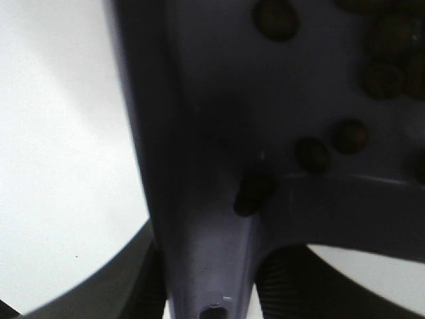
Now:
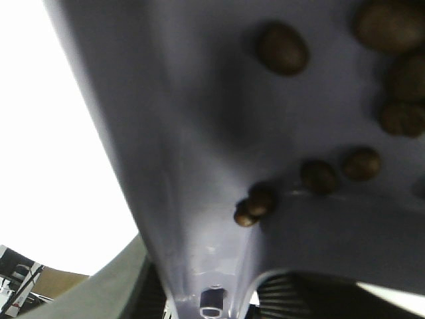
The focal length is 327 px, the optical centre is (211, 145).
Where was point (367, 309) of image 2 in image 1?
on the gripper
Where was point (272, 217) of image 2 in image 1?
on the gripper
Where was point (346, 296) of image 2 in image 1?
on the gripper
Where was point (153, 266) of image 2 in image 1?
on the gripper
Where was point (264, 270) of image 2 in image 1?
on the gripper
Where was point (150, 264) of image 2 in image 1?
on the gripper
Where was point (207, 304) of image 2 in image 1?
out of view
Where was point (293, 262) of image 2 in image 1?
on the gripper
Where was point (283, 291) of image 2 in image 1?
on the gripper
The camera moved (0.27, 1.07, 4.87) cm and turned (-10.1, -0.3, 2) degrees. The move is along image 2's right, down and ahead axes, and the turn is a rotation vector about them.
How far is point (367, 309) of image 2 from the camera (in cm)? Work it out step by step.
Same point in image 1: it moves with the camera, so can't triangulate
Depth ≈ 6.2 cm
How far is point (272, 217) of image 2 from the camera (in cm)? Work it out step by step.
Same point in image 1: it moves with the camera, so can't triangulate
Depth ≈ 10.2 cm
